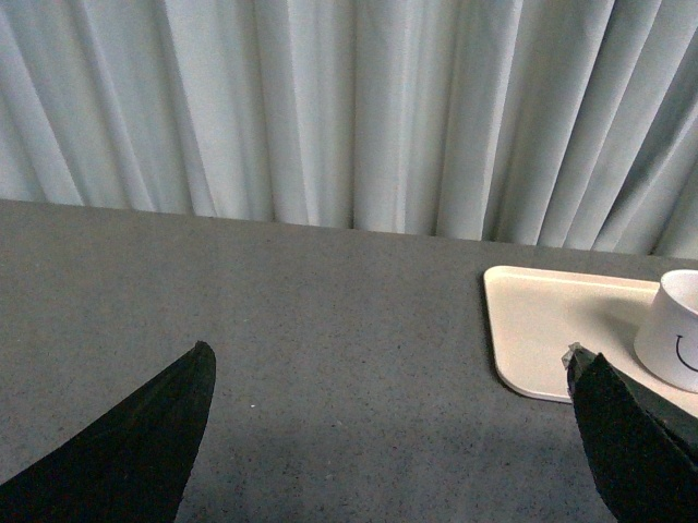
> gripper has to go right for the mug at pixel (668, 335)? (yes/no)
Yes
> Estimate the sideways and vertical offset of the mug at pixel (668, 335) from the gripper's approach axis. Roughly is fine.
Move the gripper 29cm to the right and 18cm down.
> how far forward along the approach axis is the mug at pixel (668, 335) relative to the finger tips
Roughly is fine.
About 24cm along the axis.
